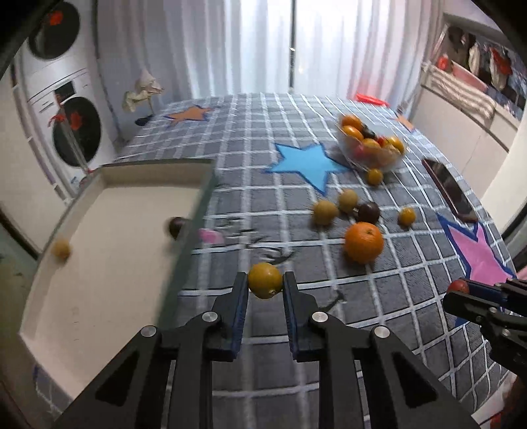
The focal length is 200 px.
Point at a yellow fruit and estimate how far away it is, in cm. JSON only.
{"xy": [264, 279], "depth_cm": 11.2}
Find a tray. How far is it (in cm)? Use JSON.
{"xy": [119, 282], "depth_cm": 15.8}
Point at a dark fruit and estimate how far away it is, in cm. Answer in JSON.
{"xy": [368, 212], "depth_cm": 19.8}
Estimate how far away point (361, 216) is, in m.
0.202
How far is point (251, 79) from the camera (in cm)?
121.3
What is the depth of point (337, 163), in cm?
28.1
